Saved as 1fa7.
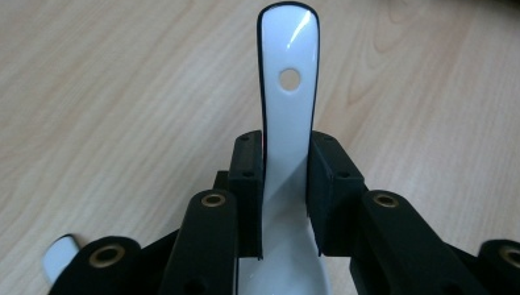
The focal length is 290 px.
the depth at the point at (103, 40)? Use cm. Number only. 18.4
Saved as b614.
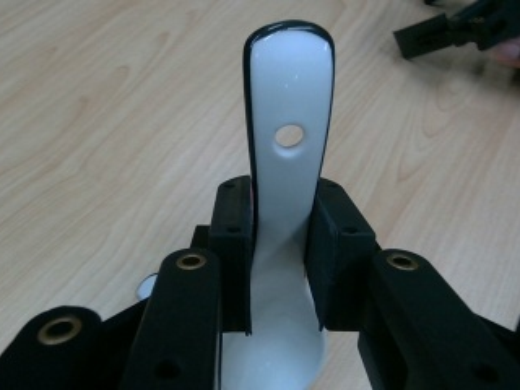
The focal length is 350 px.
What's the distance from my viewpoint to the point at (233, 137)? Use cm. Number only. 24.8
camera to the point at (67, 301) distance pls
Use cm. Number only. 19.1
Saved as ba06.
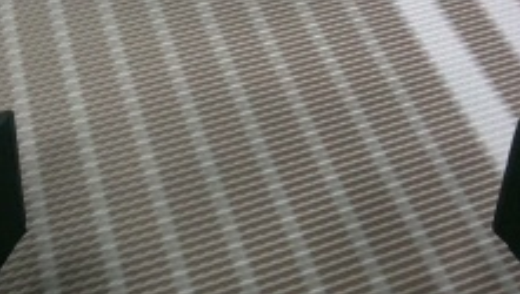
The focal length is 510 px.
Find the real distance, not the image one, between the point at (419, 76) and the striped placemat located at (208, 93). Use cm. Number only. 5.4
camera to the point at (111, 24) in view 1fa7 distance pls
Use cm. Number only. 18.9
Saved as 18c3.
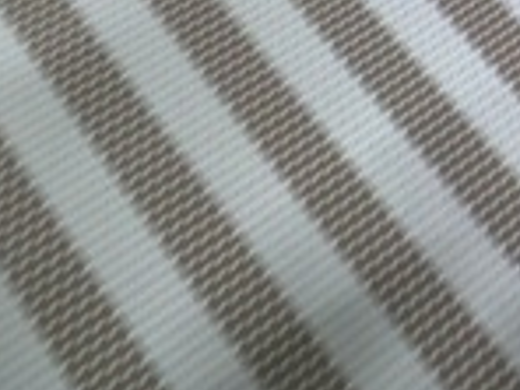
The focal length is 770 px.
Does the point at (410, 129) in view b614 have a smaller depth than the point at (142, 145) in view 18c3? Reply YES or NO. NO.
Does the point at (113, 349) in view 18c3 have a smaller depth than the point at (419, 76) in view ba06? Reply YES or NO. YES.
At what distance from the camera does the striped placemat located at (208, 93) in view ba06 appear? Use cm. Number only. 12.5
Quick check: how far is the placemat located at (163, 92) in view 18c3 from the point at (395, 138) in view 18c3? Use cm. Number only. 4.0
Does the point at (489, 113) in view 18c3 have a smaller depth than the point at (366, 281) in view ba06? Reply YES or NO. NO.
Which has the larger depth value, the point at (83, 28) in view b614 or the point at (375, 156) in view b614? point at (83, 28) in view b614
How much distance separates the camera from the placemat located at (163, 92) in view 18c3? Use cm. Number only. 12.6
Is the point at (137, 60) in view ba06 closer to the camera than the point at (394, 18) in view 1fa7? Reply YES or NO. YES.
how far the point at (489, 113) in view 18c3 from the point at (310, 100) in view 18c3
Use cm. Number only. 3.2
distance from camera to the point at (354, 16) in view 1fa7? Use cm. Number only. 19.8
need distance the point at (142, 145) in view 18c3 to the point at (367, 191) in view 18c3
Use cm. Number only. 3.7
